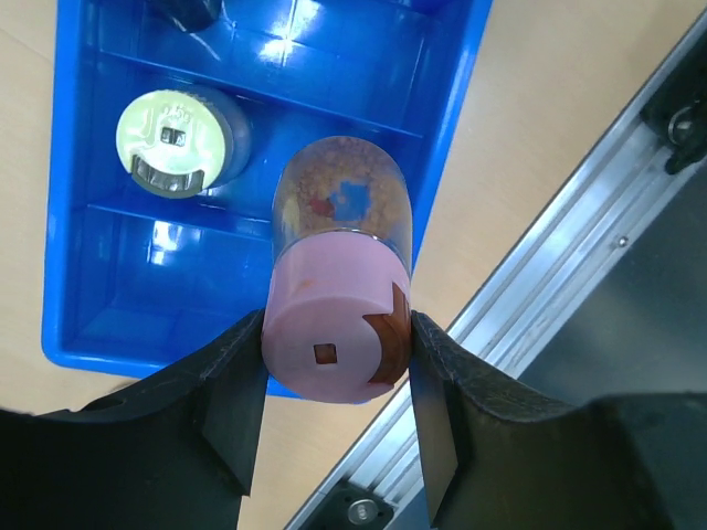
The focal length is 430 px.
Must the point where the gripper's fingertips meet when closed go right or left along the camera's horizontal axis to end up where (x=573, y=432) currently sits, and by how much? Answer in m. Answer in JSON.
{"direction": "right", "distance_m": 0.026}

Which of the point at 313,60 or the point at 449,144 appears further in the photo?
the point at 313,60

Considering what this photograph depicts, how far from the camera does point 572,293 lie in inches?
15.03

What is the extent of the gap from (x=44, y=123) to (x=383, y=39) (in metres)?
0.229

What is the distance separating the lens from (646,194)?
364 millimetres

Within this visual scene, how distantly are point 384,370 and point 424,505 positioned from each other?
0.371 meters

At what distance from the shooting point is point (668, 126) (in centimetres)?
33.6

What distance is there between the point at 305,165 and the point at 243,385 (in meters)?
0.103

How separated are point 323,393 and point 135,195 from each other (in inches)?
8.09

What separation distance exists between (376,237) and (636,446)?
114 mm

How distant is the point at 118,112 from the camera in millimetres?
239

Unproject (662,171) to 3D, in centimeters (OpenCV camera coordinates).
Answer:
(25.7, -8.4, 35.9)

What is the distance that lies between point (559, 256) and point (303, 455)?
28.6cm

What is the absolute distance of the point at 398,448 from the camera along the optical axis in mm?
405

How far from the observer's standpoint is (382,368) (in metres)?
0.129

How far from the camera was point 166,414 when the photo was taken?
0.216ft

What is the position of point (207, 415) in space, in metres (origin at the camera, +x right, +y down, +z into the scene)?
(-0.027, 0.026, 0.078)

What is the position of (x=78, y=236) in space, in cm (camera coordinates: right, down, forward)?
(-15.2, -1.9, 23.4)

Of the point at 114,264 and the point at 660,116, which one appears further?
the point at 660,116

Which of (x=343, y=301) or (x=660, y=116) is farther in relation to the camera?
(x=660, y=116)

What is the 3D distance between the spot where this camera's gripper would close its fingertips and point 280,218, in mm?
46

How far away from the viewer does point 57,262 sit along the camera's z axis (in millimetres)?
225

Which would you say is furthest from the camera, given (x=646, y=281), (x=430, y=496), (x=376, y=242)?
(x=646, y=281)

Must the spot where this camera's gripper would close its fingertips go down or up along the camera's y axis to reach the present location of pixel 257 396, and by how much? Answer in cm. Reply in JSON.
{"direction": "down", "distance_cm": 1.9}

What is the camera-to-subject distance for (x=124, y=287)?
308 millimetres

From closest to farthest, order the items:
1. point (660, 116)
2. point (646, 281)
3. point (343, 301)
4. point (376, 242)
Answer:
point (343, 301) → point (376, 242) → point (660, 116) → point (646, 281)

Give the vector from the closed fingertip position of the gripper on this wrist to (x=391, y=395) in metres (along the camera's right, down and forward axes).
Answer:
(0.037, 0.095, 0.236)
